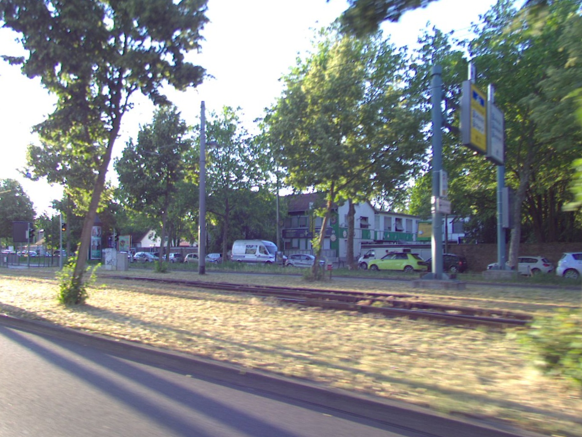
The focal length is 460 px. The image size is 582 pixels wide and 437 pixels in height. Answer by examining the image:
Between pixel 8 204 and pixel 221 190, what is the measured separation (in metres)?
39.3

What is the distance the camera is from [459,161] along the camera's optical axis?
31.1 metres

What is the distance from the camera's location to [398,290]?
599 inches

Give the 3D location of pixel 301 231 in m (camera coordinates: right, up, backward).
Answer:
(1.22, -1.64, -60.80)

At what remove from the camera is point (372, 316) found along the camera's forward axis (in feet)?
32.3

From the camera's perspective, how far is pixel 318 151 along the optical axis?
2017cm

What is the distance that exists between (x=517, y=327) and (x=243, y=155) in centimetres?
3990

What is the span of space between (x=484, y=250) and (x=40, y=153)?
3510cm

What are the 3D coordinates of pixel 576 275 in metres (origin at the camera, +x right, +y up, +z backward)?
(14.68, -2.91, -25.41)

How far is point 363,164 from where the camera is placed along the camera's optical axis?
18.2 meters

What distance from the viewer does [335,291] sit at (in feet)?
47.9

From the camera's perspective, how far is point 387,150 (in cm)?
1797

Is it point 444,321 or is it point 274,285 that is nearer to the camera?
point 444,321

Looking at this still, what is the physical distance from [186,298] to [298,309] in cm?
355

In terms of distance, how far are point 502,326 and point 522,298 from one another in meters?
5.36

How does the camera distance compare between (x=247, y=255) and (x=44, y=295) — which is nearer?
(x=44, y=295)

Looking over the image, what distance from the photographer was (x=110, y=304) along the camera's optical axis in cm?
1041

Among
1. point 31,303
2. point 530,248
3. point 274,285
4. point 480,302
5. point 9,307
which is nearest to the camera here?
point 9,307

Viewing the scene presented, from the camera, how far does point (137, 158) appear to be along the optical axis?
24.4m

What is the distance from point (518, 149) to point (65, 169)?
27727 mm

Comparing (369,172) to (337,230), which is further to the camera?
(337,230)

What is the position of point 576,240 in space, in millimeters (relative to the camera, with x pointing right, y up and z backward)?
(25714, -1995, -44601)

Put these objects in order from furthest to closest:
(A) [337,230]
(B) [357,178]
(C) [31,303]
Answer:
(A) [337,230]
(B) [357,178]
(C) [31,303]
